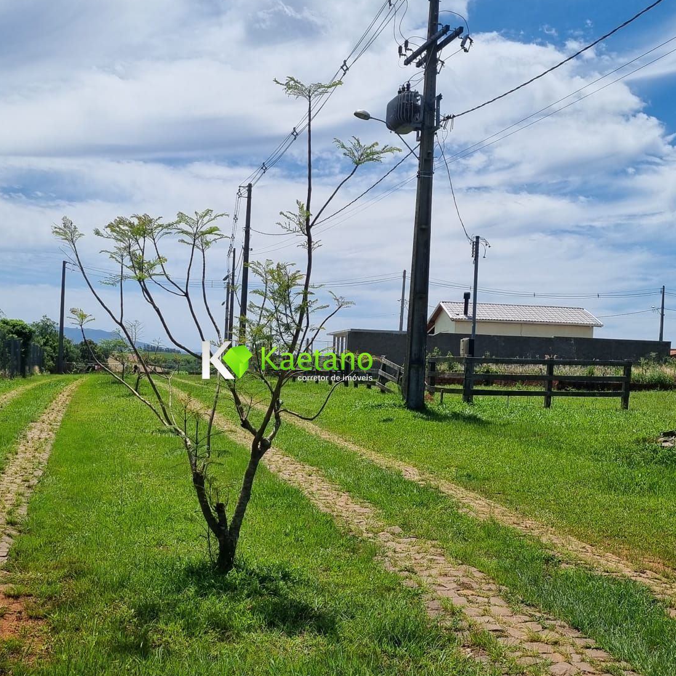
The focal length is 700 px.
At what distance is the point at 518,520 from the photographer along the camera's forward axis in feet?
22.8

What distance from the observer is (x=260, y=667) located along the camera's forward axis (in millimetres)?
3344

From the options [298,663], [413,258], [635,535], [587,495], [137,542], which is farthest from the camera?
[413,258]

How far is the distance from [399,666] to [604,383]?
17929 millimetres

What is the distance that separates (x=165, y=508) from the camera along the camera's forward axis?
6513 millimetres

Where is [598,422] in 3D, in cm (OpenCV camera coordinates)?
(465, 152, 1284)

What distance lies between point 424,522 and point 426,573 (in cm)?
145

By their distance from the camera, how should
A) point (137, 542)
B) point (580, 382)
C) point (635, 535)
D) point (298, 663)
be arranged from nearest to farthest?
point (298, 663), point (137, 542), point (635, 535), point (580, 382)

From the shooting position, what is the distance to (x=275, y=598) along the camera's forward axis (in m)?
4.32

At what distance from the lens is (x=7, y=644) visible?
3.58 metres

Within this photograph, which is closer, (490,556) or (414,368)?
(490,556)

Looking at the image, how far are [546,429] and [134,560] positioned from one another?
344 inches

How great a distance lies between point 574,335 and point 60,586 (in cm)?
5169

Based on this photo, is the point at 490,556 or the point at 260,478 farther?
the point at 260,478

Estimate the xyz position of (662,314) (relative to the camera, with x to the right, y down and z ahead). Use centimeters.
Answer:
(2904, -205, 6500)

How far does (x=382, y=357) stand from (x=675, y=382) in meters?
10.3

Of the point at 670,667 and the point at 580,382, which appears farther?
the point at 580,382

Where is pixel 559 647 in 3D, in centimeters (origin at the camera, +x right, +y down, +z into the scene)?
(123, 173, 393)

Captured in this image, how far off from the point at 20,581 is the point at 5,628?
0.80 m

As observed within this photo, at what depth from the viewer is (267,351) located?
181 inches

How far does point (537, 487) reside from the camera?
8.32 m

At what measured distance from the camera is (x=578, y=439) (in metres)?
11.1

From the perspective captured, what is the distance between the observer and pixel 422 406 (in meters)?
14.8
